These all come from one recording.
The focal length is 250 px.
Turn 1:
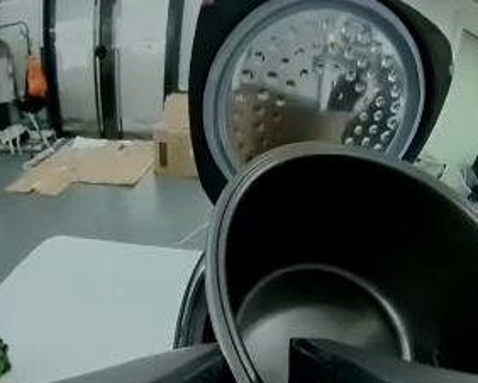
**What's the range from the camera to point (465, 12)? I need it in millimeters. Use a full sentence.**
The range from the camera to point (465, 12) is 2140 mm.

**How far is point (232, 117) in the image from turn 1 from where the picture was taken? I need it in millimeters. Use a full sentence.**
The depth of point (232, 117) in the image from turn 1 is 236 mm.

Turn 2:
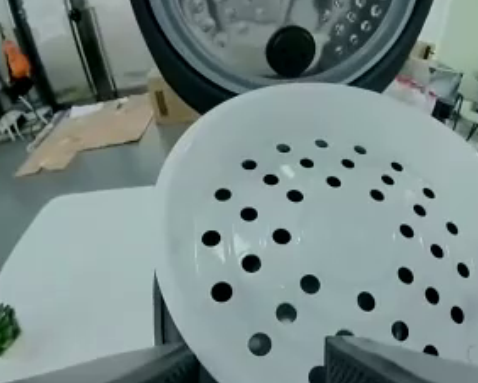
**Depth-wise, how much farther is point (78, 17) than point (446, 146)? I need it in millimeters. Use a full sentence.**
The difference in camera distance, point (78, 17) minus point (446, 146), is 2184 mm.

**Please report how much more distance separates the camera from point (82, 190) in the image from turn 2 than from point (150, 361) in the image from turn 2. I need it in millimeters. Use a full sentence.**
Seen from the camera, point (82, 190) in the image from turn 2 lies further off than point (150, 361) in the image from turn 2 by about 1710 mm.

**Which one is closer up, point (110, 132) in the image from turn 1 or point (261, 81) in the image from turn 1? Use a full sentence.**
The nearer to the camera, of point (110, 132) in the image from turn 1 and point (261, 81) in the image from turn 1, is point (261, 81) in the image from turn 1.

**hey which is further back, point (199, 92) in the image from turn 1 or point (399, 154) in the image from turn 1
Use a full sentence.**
Depth comparison of point (199, 92) in the image from turn 1 and point (399, 154) in the image from turn 1: the farther is point (399, 154) in the image from turn 1.

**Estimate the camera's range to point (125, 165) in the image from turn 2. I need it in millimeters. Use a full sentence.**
Point (125, 165) in the image from turn 2 sits 1961 mm from the camera.

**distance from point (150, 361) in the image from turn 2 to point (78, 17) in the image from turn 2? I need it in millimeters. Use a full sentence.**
From point (150, 361) in the image from turn 2 to point (78, 17) in the image from turn 2 it is 3448 mm.

